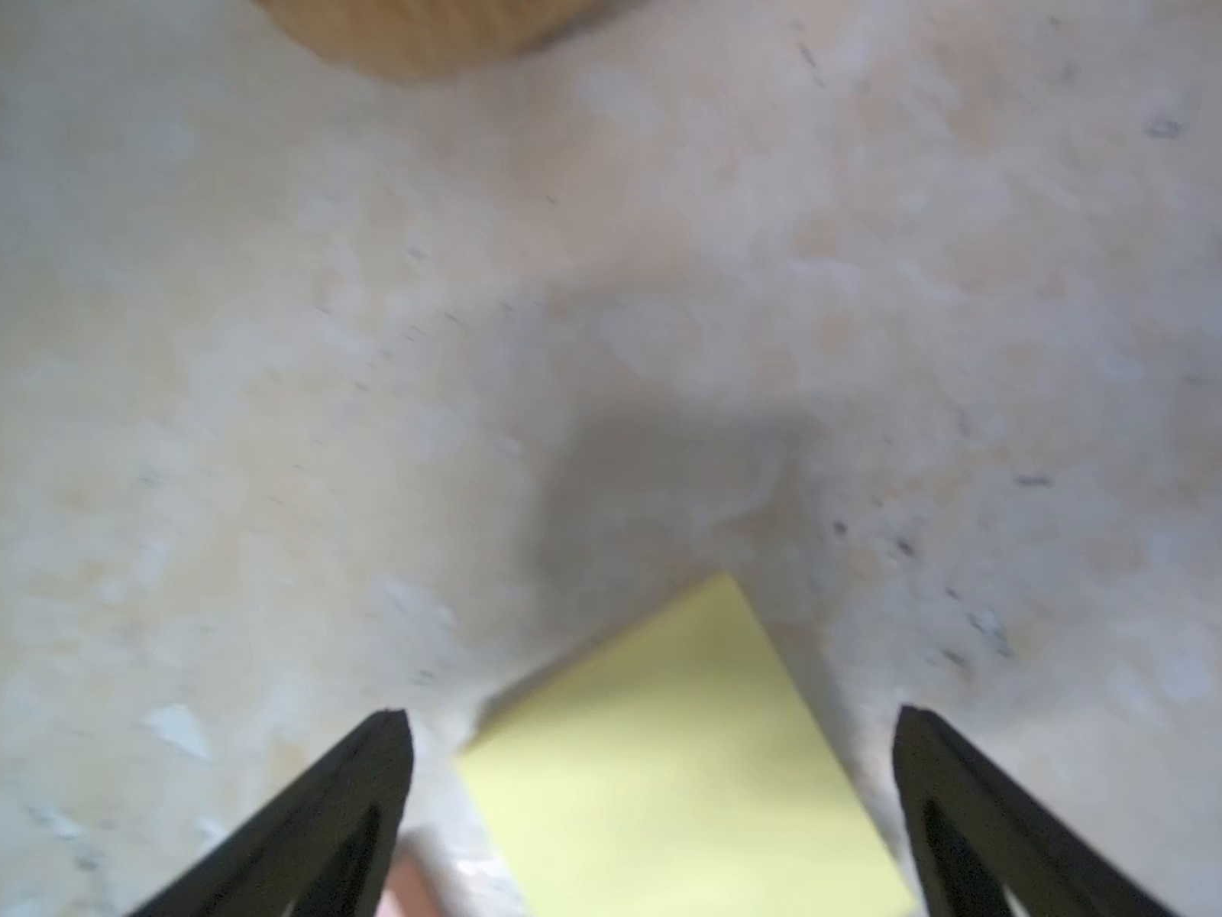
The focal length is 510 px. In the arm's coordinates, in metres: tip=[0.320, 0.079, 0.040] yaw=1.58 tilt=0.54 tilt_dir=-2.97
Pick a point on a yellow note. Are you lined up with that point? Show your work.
Yellow note: at (675, 778)
Where the gripper would land: (653, 677)
Error right in the image ≈ 0.006 m
Error up in the image ≈ -0.022 m
Image right, in the arm's axes = (cos(yaw), sin(yaw)) = (cos(1.58), sin(1.58)) = (-0.009, 1.000)
Image up, in the arm's axes = (-sin(yaw), cos(yaw)) = (-1.000, -0.009)
Move = error right · image right + error up · image up = 0.006 · (-0.009, 1.000) + (-0.022) · (-1.000, -0.009) = (0.022, 0.006) m
Target = tip + move = (0.320, 0.079) + (0.022, 0.006) = (0.342, 0.085) m
Length of the move = √(0.022² + 0.006²) = 0.023 m
Lined up (within 0.02 m)? 0.023 ≥ 0.02, so no
